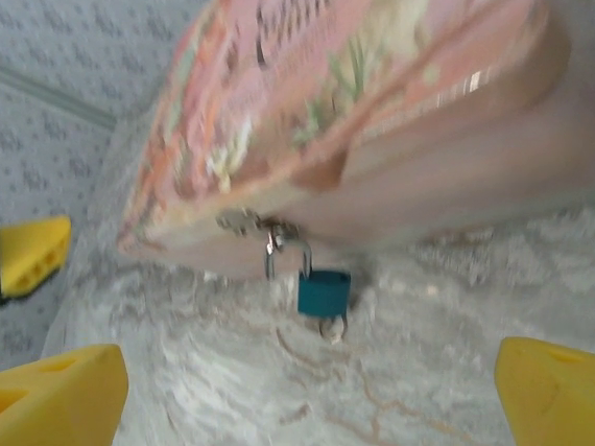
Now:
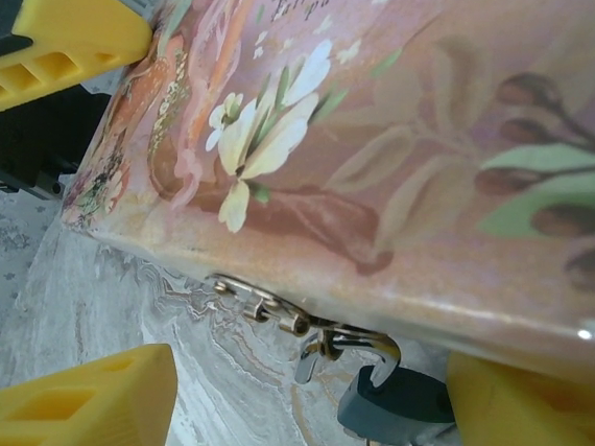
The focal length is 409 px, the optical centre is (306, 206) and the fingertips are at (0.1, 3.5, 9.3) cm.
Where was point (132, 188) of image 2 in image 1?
[170, 205]
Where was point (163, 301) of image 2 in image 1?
[177, 326]
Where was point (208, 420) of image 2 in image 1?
[226, 381]
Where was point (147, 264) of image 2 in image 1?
[159, 308]
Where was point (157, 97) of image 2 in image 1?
[171, 164]
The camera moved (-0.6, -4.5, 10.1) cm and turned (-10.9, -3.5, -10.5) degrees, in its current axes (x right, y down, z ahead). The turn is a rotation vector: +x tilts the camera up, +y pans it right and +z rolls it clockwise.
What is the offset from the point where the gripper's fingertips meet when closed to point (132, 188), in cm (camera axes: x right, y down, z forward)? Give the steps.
In image 1: (170, 205)
Lens distortion: small
Corrected for the turn = (170, 205) rotated by (10.9, 3.5, 10.5) degrees = (204, 104)
Parallax in y = 104 - 188 = -84 px
Pixels from centre = 104 - 206 = -102 px
Depth = (focal length * move down - pixels from centre * move ahead) / parallax = (409 * (-4.5) - (-102) * 10.1) / (-84) = (-1840.5 - (-1030.2)) / (-84) = -810.3 / (-84) = 9.6 cm
Right of the camera = (x - centre x) * depth / focal length = (132 - 306) * 9.6 / 409 = -4.1 cm
Down from the camera = (y - centre y) * depth / focal length = (188 - 206) * 9.6 / 409 = -0.4 cm
Offset = (right, down, depth) - fingertips = (-4.1, -0.4, 9.6) - (0.1, 3.5, 9.3) = (-4.2, -3.9, 0.3) cm
Between the fingers? no
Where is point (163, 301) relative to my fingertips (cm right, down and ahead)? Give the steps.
In image 1: (177, 326)
Lens distortion: small
Corrected for the turn = (177, 326) rotated by (10.9, 3.5, 10.5) degrees = (196, 222)
Parallax in y = 222 - 301 = -79 px
Pixels from centre = 222 - 206 = 16 px
Depth = (focal length * move down - pixels from centre * move ahead) / parallax = (409 * (-4.5) - 16 * 10.1) / (-79) = (-1840.5 - 161.6) / (-79) = -2002.1 / (-79) = 25.3 cm
Right of the camera = (x - centre x) * depth / focal length = (163 - 306) * 25.3 / 409 = -8.8 cm
Down from the camera = (y - centre y) * depth / focal length = (301 - 206) * 25.3 / 409 = 5.9 cm
Offset = (right, down, depth) - fingertips = (-8.8, 5.9, 25.3) - (0.1, 3.5, 9.3) = (-8.9, 2.4, 16.0) cm
Between the fingers? no
